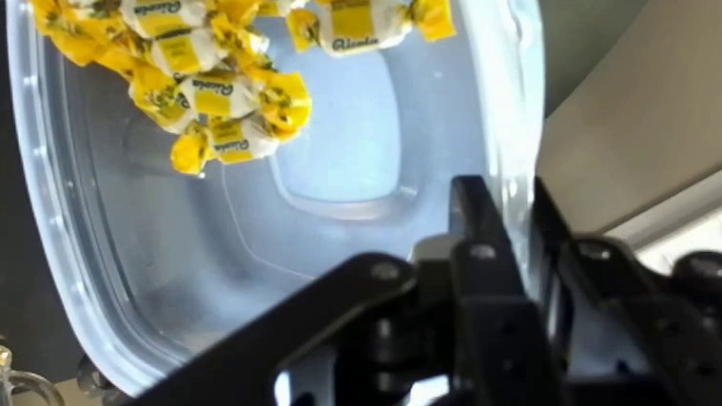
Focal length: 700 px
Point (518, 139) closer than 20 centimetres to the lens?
Yep
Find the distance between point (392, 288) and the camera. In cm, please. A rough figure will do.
12 centimetres
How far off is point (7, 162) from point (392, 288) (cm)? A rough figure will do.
42 centimetres
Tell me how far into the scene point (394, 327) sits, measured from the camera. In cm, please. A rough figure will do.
12 centimetres
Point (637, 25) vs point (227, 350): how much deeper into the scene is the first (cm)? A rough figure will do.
61 centimetres
